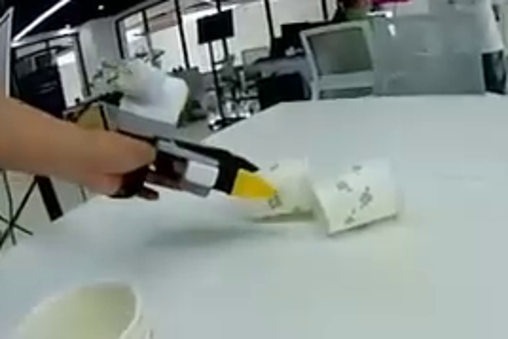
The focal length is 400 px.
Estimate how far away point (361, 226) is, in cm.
43.2
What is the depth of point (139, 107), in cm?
37.0
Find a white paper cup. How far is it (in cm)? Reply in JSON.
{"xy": [355, 199], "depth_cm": 40.5}
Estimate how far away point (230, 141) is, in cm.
90.7
